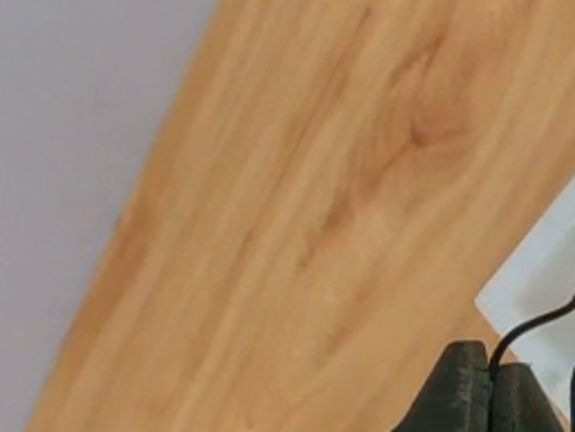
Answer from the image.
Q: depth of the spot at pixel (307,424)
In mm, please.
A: 453 millimeters.
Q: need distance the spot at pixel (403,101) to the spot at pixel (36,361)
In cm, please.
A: 29.7 centimeters.
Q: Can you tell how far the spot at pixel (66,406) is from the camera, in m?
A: 0.596 meters.
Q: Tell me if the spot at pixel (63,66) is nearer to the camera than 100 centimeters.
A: Yes.
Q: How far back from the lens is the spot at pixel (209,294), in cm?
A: 50.7 centimeters.
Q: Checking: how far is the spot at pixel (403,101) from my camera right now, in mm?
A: 418 millimeters.
